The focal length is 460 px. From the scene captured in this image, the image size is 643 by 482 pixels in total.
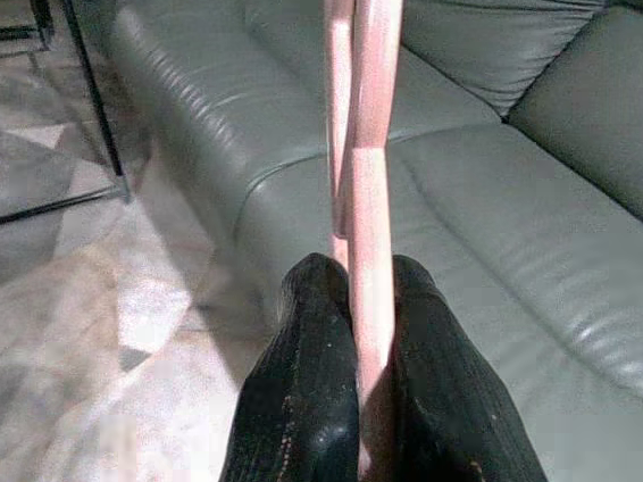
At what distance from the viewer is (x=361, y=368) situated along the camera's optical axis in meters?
0.066

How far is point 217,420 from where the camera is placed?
0.774 metres

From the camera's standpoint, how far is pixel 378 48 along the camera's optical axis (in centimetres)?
6.9

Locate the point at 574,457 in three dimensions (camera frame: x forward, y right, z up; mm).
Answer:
(390, 218, -187)

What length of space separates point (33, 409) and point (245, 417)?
34.65 inches

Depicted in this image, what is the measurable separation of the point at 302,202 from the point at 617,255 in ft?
1.332

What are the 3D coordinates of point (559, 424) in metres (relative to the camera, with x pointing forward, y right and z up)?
(0.410, 0.216, -0.166)

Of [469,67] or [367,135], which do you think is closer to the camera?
[367,135]

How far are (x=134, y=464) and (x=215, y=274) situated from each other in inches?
15.05

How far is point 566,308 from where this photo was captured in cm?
50.8

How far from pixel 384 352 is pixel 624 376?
0.511 metres

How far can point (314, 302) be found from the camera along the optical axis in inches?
2.79

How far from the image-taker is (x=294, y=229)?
532 millimetres

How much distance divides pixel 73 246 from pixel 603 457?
3.214ft

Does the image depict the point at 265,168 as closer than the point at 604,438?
No

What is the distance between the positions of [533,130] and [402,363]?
0.830 meters

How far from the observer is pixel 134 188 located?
1094 mm

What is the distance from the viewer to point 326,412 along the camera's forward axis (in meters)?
0.056

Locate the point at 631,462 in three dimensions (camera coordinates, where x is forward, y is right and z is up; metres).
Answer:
(0.396, 0.271, -0.193)

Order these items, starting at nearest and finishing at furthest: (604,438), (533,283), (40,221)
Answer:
1. (604,438)
2. (533,283)
3. (40,221)

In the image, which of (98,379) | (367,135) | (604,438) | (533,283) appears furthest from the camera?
(98,379)

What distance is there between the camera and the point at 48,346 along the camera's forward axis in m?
0.824

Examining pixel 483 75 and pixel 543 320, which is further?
pixel 483 75
